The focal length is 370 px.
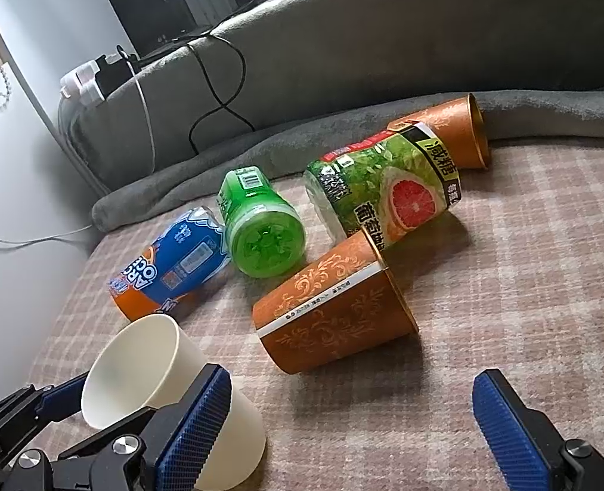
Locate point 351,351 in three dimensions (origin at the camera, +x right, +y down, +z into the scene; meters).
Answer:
(0.028, 0.061, 0.205)

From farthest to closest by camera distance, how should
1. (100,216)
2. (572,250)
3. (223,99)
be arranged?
(100,216) → (223,99) → (572,250)

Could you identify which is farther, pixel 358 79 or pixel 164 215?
pixel 164 215

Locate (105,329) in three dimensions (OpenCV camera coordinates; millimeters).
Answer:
(-228, 91, 373)

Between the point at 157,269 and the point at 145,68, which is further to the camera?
the point at 145,68

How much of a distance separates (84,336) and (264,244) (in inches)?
10.97

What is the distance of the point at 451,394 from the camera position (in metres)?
0.178

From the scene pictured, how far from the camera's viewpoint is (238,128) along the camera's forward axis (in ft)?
1.492

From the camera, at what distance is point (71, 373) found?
0.347 metres

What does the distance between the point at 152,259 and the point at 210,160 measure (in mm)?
200

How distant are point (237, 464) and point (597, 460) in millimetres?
183

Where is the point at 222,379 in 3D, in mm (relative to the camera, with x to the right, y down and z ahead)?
(-26, 41, 109)

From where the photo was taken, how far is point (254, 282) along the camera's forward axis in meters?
0.324

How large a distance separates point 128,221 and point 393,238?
1.487 feet

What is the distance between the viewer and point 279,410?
0.218 m

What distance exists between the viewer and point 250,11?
359mm

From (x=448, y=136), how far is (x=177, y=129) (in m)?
0.364

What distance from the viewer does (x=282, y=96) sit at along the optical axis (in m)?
0.409

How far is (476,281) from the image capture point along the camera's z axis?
225 millimetres

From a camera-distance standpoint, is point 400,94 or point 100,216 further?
point 100,216

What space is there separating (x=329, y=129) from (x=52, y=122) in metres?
0.521

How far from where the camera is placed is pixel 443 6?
286 millimetres

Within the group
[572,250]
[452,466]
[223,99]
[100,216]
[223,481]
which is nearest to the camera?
[452,466]
